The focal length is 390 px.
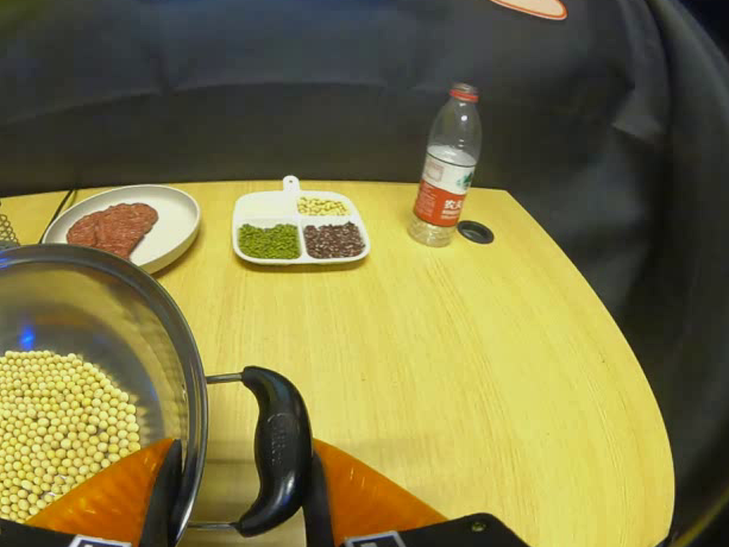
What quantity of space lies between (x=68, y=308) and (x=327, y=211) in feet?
1.185

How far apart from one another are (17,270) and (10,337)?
0.179 ft

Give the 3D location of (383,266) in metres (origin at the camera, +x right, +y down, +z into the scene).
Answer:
(0.022, -0.008, 0.440)

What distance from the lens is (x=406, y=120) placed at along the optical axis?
533mm

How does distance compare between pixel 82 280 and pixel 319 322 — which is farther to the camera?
pixel 319 322

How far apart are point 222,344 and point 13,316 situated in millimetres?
182

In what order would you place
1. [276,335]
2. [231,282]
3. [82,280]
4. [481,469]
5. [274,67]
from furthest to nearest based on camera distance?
[274,67] → [231,282] → [276,335] → [481,469] → [82,280]

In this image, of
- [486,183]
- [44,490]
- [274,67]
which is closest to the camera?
[44,490]

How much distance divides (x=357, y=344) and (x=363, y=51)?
423 millimetres

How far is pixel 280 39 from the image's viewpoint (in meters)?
0.413

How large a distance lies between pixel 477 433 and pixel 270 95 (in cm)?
50.7

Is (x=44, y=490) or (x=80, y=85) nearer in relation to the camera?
(x=44, y=490)

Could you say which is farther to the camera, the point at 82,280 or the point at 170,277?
the point at 170,277

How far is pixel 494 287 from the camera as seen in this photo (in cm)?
44.3

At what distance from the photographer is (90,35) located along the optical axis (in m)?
0.324

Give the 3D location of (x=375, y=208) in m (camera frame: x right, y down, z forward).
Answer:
(0.018, -0.103, 0.542)

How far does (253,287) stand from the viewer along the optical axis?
1.250 feet

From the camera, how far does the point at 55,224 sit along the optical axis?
0.362 metres

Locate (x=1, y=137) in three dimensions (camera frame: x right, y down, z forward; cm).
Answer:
(-55.1, -27.3, 37.1)

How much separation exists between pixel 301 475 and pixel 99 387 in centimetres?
14.1

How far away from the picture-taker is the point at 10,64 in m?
0.297

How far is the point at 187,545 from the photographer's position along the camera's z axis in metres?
0.169

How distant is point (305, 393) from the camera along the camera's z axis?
29.2 cm
